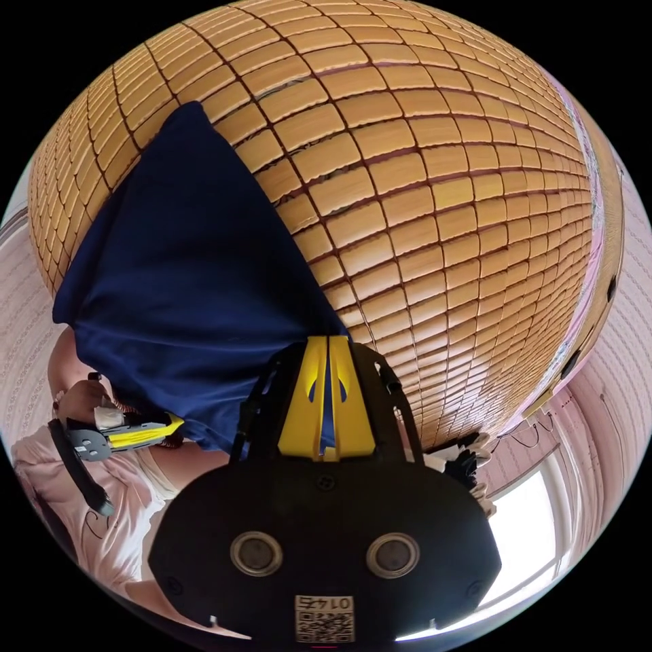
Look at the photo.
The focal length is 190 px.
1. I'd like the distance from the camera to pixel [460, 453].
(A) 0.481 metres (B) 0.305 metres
A
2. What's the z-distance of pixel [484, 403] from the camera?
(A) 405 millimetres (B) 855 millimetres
A
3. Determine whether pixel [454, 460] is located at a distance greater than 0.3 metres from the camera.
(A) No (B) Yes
B
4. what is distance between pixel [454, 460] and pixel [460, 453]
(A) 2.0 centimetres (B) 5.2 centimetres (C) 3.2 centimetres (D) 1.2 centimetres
C
